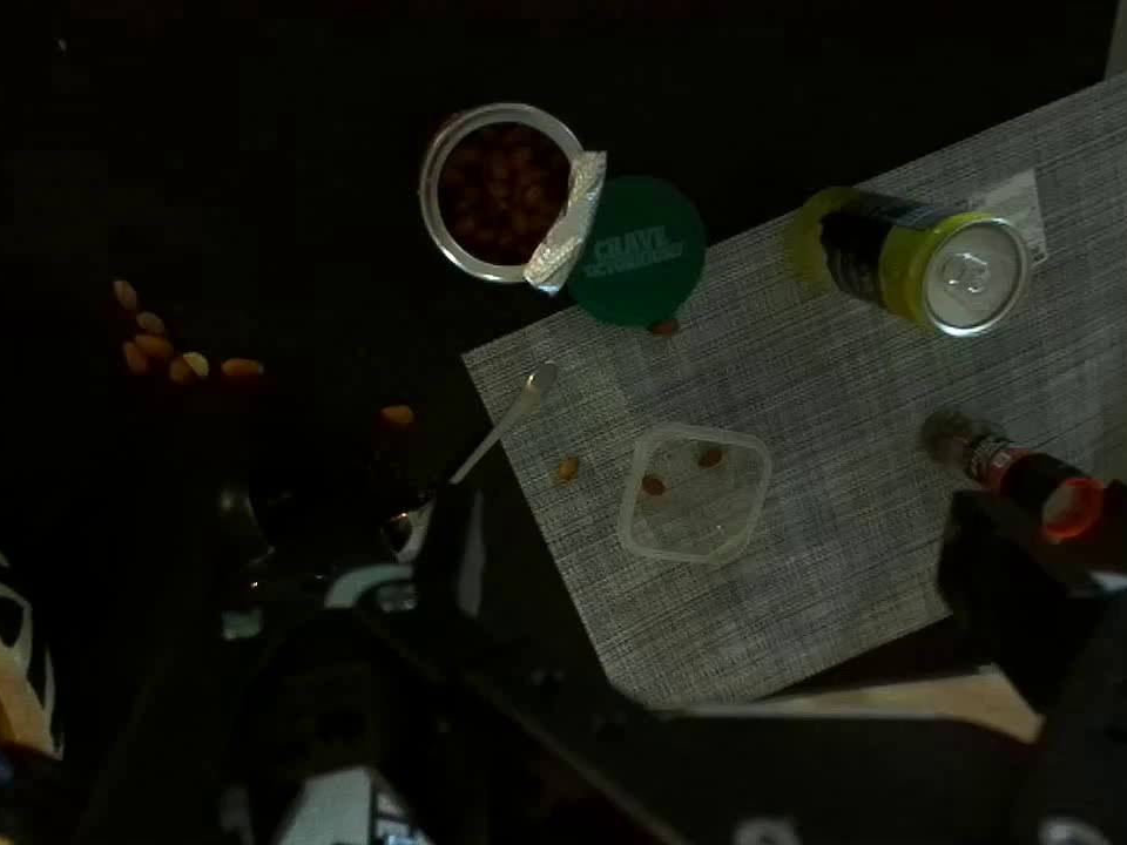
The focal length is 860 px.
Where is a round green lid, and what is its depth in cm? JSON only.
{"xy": [640, 248], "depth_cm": 48.9}
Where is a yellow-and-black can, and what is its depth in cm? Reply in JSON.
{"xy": [898, 261], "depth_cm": 39.9}
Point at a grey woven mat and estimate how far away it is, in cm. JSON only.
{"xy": [845, 481], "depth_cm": 58.1}
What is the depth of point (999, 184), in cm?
52.4
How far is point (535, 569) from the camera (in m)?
0.566
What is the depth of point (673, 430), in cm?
54.5
